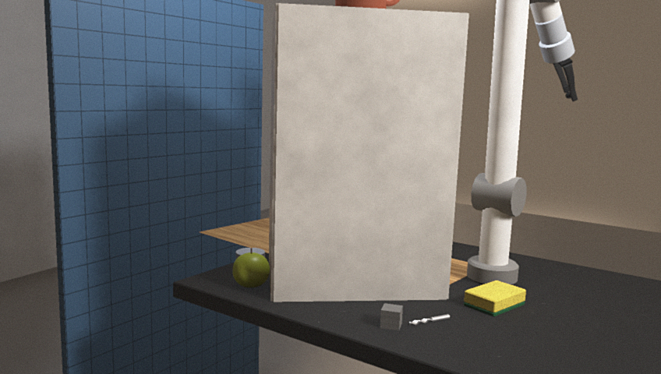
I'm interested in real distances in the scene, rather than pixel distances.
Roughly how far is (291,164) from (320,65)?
160mm

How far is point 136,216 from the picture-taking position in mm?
1337

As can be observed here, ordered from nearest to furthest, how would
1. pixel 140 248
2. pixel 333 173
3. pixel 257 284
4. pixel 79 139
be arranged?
pixel 333 173, pixel 257 284, pixel 79 139, pixel 140 248

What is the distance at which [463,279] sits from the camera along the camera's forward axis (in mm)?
1080

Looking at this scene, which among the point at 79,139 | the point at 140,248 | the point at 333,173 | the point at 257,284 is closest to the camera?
the point at 333,173

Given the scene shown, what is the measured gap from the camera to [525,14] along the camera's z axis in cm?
97.5

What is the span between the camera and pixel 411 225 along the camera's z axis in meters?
0.939

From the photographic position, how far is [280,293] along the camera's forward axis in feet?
3.058

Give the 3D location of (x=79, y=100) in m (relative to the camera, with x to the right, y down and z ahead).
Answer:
(-0.523, -0.179, 1.182)

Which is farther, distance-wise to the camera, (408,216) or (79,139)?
(79,139)

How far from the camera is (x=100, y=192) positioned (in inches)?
49.25

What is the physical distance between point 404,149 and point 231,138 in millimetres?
763

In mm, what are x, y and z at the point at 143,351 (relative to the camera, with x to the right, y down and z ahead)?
(-462, 406, 1404)

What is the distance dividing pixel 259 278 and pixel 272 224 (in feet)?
0.386

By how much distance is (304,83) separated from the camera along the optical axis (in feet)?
2.881

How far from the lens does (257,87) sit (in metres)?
1.627

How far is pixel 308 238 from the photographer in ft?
3.023

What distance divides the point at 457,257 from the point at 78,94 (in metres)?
0.868

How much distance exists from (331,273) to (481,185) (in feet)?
1.083

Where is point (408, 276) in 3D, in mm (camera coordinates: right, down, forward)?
(132, 151, 954)

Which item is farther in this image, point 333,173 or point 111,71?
point 111,71

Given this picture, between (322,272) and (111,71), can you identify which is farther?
(111,71)

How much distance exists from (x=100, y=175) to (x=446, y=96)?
0.776 meters
